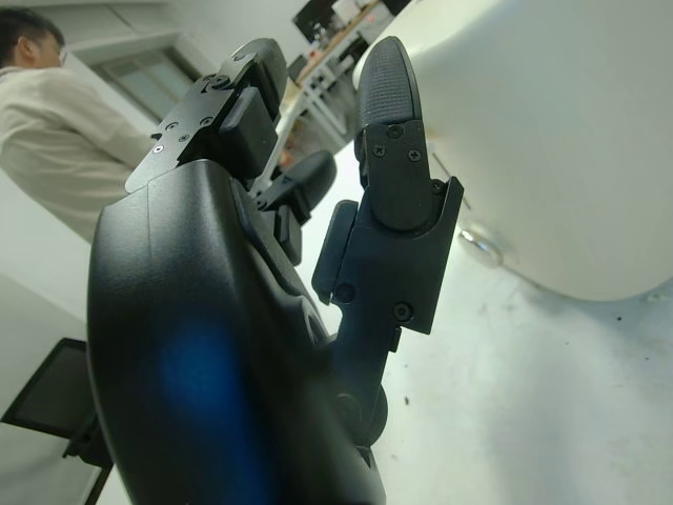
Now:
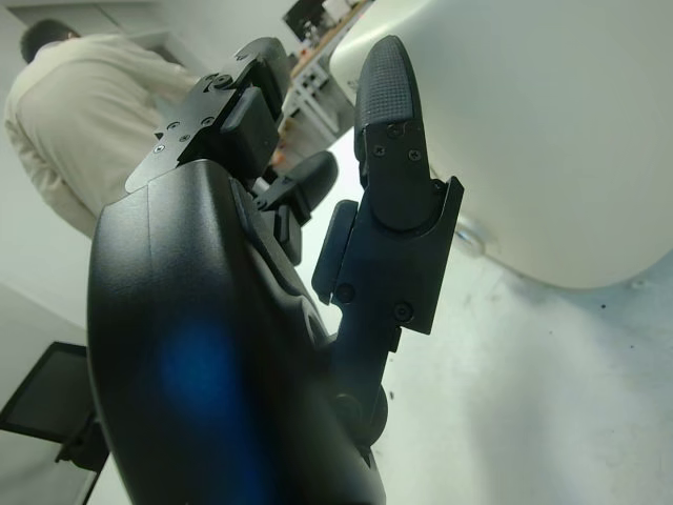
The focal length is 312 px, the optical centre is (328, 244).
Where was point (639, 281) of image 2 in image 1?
[655, 294]
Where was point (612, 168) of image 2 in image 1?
[633, 187]
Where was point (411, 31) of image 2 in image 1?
[442, 53]
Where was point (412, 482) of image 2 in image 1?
[428, 486]
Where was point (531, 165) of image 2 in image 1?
[554, 182]
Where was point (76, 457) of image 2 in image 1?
[83, 452]
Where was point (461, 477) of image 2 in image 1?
[477, 482]
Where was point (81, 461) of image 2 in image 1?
[88, 456]
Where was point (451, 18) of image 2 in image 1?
[483, 43]
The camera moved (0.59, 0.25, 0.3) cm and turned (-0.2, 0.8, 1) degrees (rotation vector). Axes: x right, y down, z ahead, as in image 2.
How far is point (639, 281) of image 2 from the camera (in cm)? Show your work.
In image 1: (655, 294)
Lens distortion: too large to triangulate
Estimated depth ≈ 9.4 cm
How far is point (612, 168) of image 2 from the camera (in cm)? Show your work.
In image 1: (633, 187)
Lens distortion: small
With the camera's turn undone = (633, 187) rotated by (0.2, -0.8, -1) degrees = (624, 181)
Parallax in y = 181 - 168 = 13 px
Pixels from centre = 181 - 244 = -63 px
Depth = (focal length × move down - pixels from centre × move ahead) / parallax = (312 × 0.25 - (-63) × 0.3) / 13 = (78 - (-18.9)) / 13 = 96.9 / 13 = 7.5 cm
